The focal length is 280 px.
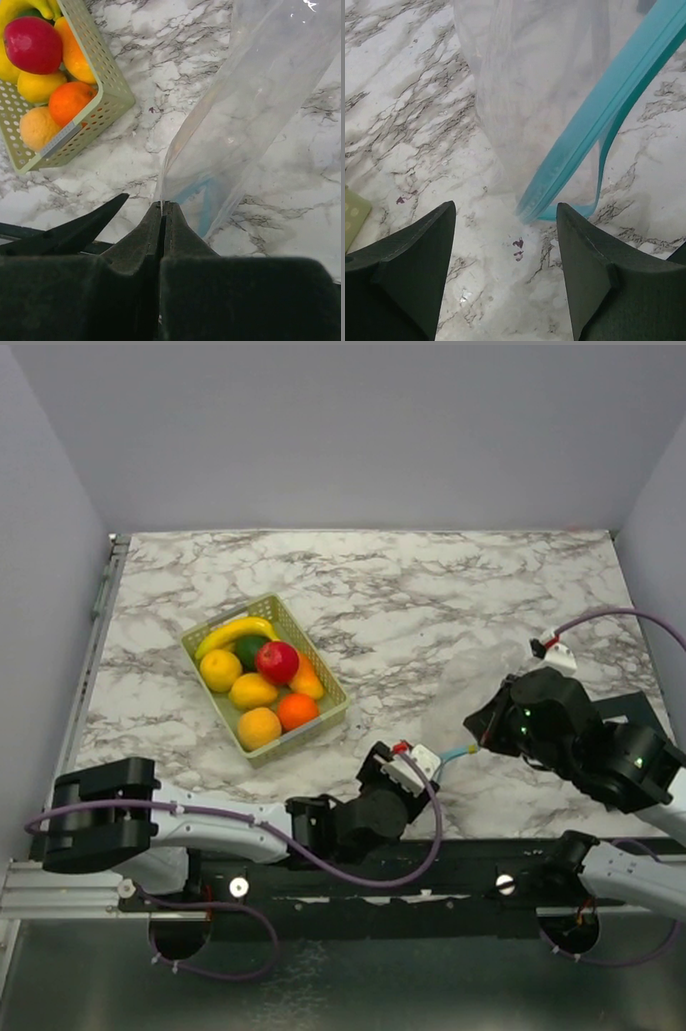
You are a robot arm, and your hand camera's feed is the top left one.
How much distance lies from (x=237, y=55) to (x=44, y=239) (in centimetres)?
29.5

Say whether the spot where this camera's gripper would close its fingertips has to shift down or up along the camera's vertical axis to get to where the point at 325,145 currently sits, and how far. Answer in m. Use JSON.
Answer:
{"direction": "up", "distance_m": 0.048}

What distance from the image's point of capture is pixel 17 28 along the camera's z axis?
14.52 inches

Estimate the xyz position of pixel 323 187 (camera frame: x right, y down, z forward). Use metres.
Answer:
(0.170, 0.019, 0.303)

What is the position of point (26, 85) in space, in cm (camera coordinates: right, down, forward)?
(-22.7, -13.5, 44.5)

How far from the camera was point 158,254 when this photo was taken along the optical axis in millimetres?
81

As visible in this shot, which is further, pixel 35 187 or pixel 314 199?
pixel 35 187

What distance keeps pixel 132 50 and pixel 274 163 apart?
267mm

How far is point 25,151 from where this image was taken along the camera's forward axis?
46.1 cm

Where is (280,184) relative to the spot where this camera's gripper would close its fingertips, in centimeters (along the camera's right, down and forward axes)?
(13.2, -0.3, 17.6)

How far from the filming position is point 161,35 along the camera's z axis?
39.6 cm

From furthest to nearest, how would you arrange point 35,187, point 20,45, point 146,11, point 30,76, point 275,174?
point 35,187, point 30,76, point 146,11, point 20,45, point 275,174

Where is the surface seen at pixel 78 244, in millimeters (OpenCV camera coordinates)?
(-83, 67, 254)

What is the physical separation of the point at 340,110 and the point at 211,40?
18.0 cm

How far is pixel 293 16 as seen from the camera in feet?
1.020

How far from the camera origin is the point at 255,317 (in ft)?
0.094

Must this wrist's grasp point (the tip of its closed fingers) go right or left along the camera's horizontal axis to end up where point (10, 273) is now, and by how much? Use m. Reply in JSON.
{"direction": "left", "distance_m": 0.018}

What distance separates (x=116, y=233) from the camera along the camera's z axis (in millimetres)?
450

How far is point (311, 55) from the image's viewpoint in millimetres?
303

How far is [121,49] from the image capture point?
1.417 ft

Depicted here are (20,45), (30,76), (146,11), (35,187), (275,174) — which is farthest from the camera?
(35,187)

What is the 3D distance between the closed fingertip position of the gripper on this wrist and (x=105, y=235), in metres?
0.341

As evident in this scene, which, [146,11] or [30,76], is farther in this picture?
[30,76]

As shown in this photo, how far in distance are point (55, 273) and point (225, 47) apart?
14.56 inches

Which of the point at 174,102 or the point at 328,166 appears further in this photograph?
the point at 174,102

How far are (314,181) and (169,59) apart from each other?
0.248 m

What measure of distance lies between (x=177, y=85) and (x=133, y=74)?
7.8 centimetres
